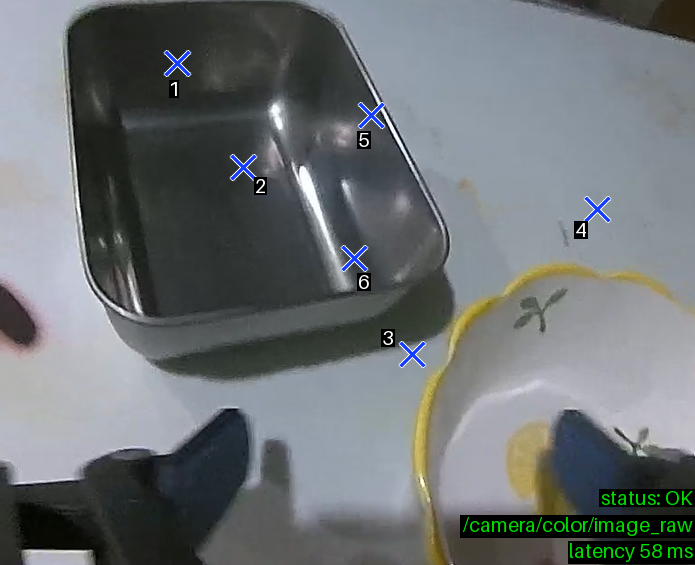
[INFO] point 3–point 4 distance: 12.7 cm
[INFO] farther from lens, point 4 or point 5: point 4
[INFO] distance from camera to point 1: 23.8 cm
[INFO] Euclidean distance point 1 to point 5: 7.7 cm
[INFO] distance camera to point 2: 24.8 cm
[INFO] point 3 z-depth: 22.2 cm
